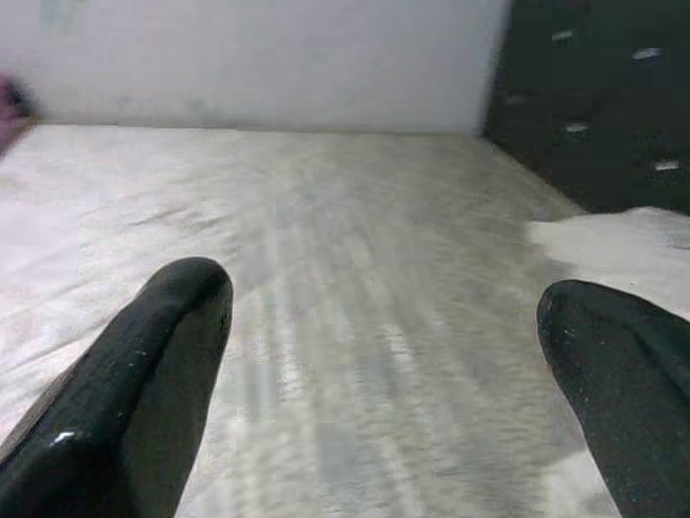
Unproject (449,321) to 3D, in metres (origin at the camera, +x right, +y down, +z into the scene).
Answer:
(0.152, 0.091, 0.725)

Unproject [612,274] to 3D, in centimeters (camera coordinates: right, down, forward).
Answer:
(34.2, 2.0, 62.7)

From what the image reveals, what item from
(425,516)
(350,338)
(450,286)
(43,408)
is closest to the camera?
(43,408)

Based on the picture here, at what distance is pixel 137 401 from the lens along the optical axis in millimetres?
63

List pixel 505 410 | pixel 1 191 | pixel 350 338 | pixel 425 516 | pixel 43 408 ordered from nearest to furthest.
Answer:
pixel 43 408 < pixel 425 516 < pixel 505 410 < pixel 350 338 < pixel 1 191

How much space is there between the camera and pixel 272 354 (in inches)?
24.90

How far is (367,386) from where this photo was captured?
23.53 inches

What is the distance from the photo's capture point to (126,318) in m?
0.076

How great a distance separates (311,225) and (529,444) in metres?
0.540

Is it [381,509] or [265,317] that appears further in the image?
[265,317]

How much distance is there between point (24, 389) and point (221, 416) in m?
0.220

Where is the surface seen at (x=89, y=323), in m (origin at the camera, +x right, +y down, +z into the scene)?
(-0.330, 0.084, 0.653)

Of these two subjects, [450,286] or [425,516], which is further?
[450,286]

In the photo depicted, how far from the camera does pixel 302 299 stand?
28.92 inches

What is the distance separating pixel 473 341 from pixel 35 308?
1.939 ft

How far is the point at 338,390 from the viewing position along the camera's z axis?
58.8 cm

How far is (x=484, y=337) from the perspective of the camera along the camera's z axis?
2.303ft

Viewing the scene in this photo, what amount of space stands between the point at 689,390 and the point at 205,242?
83.2 cm

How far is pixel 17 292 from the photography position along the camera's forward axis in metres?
0.696

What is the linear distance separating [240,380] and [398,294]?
287 millimetres

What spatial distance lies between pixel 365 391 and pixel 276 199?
0.527 metres

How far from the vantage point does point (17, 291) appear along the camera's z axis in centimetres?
69.8

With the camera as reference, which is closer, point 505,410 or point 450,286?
point 505,410
